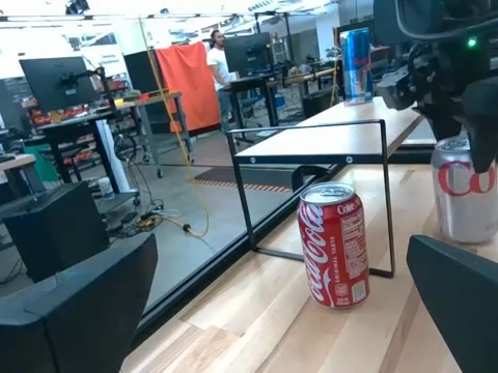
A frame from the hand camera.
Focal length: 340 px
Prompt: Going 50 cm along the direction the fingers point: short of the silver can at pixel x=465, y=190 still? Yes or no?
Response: No

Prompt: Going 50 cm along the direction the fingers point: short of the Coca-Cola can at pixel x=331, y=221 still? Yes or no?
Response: No

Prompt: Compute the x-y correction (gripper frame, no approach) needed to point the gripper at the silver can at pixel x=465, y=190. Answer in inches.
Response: 9.1 in to the right / 2.9 in down

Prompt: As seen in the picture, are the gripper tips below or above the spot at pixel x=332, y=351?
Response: Above

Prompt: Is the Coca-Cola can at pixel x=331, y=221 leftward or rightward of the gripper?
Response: Right

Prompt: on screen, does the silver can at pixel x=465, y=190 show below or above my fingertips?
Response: Above

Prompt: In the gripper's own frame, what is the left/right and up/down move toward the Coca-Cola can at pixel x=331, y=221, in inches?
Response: 2.4 in to the right / 3.0 in down

